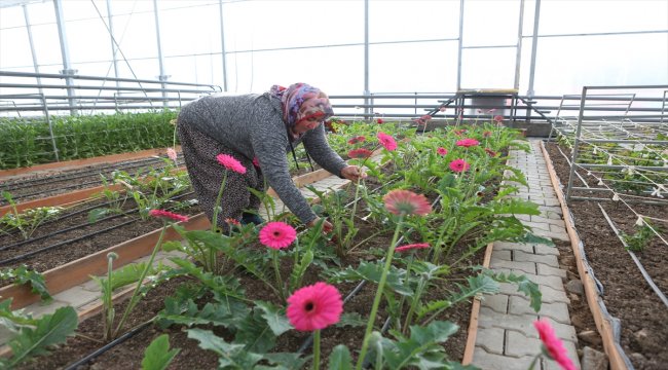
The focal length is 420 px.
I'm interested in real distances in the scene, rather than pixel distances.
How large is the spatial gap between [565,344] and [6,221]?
3272 mm

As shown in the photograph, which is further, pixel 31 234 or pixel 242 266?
pixel 31 234

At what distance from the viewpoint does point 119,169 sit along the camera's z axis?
204 inches

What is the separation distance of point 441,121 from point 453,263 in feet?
26.6

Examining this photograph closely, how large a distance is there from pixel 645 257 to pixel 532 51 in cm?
938

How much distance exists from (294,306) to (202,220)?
2.43m

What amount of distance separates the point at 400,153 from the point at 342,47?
8538 millimetres

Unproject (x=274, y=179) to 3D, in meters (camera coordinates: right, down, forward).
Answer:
(-0.26, -0.02, 1.85)

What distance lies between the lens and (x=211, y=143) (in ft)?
8.05

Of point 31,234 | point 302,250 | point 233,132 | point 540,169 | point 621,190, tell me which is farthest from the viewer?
point 540,169

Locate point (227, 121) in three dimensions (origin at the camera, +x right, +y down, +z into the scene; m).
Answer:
(-0.56, -0.34, 2.23)

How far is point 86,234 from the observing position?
2.77 metres

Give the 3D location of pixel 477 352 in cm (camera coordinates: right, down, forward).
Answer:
(55, 64, 162)

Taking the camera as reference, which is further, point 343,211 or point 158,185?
point 158,185

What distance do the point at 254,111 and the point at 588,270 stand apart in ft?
5.94

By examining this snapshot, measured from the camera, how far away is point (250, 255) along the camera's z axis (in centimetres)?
186

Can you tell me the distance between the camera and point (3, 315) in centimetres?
122

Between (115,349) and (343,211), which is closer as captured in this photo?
(115,349)

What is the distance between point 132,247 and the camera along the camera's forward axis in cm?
261

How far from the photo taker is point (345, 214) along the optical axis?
2371 millimetres

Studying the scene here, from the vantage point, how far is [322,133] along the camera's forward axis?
2.38m

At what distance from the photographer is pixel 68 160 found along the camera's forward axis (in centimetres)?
554

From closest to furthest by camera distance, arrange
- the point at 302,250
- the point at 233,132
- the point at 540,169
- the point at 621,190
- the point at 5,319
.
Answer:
the point at 5,319, the point at 302,250, the point at 233,132, the point at 621,190, the point at 540,169
